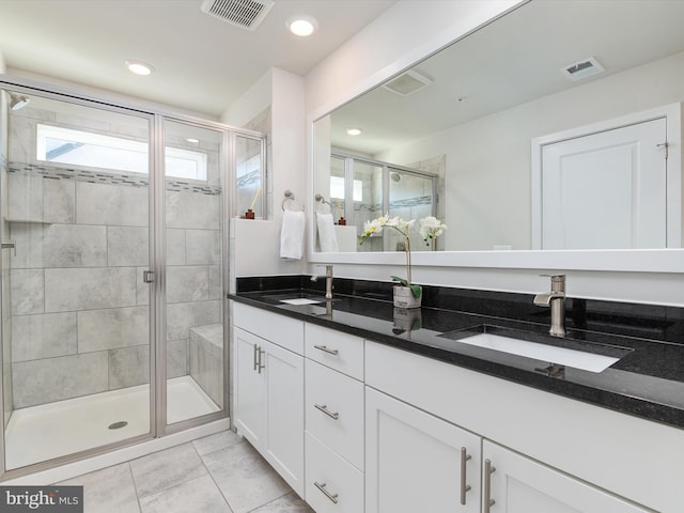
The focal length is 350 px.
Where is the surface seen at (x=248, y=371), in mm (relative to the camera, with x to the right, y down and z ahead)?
(-523, 643, 1959)

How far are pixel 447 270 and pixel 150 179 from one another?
179 centimetres

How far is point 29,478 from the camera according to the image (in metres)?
1.73

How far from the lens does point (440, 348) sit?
91 centimetres

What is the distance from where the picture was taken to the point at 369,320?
4.32 feet

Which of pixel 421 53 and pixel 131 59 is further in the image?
pixel 131 59

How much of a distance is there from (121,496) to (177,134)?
1987 millimetres

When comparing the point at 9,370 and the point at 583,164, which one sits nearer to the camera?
the point at 583,164

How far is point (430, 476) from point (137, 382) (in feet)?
6.46

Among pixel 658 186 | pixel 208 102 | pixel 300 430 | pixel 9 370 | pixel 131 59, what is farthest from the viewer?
pixel 208 102

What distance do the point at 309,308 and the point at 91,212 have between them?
1.55 m

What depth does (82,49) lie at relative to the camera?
7.19ft

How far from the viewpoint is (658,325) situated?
100cm

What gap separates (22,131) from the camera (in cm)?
186

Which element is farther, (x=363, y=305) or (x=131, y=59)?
(x=131, y=59)

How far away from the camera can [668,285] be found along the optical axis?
1004 mm

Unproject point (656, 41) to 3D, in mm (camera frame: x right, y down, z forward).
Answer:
(921, -630, 1024)

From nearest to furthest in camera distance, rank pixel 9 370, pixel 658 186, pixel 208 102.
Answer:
pixel 658 186 < pixel 9 370 < pixel 208 102

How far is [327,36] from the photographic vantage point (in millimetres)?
2064

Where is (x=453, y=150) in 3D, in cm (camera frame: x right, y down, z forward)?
(50, -48, 158)

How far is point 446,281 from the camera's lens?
1.60 metres

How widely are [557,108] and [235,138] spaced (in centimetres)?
190

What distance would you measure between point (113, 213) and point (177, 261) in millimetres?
470
